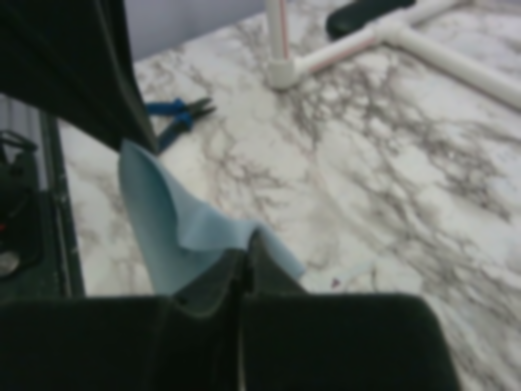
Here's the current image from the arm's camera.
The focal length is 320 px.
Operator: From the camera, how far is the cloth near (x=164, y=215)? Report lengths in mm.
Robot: Roughly 126 millimeters.
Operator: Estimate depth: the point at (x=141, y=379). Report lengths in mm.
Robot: The camera is 30 millimeters from the point at (x=141, y=379).
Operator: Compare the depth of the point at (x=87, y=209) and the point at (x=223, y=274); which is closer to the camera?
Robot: Pretty sure it's the point at (x=223, y=274).
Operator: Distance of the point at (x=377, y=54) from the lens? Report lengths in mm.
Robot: It's roughly 476 millimeters from the lens.
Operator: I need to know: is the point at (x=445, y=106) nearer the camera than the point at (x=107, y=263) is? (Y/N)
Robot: N.
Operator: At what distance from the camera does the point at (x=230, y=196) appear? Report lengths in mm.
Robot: About 353 millimeters.
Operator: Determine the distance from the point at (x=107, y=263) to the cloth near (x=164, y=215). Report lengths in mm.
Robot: I get 238 millimeters.
